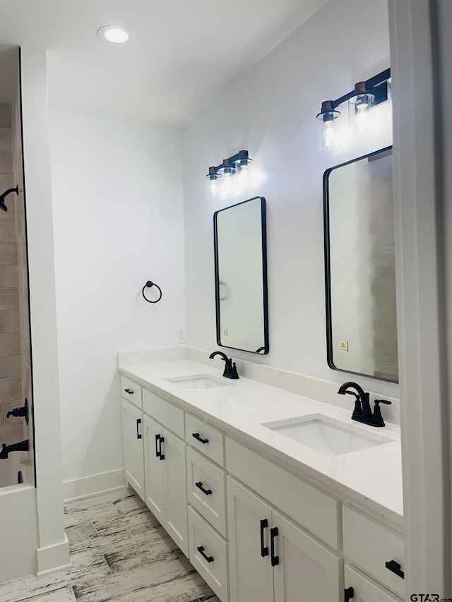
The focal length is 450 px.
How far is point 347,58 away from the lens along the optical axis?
191cm

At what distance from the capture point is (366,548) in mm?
1151

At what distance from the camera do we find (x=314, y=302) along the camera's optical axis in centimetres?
216

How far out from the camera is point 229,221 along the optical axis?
9.34ft

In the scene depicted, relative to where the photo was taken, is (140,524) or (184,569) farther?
(140,524)

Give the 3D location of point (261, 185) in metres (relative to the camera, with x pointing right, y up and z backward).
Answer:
(0.20, 0.65, -2.54)

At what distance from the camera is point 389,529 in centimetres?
109

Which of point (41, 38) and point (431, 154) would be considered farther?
point (41, 38)

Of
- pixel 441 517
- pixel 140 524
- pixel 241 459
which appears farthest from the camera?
pixel 140 524

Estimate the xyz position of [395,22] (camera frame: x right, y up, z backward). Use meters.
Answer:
(0.21, 0.35, -0.57)

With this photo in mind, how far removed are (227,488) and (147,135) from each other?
2569 millimetres

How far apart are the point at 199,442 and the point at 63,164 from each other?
83.1 inches

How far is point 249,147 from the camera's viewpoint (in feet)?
8.62

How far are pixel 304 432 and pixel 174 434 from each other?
747mm

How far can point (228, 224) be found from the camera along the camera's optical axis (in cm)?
286

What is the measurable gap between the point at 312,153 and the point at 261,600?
73.0 inches

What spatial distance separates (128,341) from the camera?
3.29 m

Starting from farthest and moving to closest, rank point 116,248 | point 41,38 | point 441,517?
point 116,248
point 41,38
point 441,517

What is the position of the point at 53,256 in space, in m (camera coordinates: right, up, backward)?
(-0.89, 0.23, -2.34)

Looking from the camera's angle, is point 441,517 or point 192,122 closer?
point 441,517

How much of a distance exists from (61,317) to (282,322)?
1.56 m

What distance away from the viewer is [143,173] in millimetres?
3338

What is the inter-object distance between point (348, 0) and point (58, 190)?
2070 millimetres
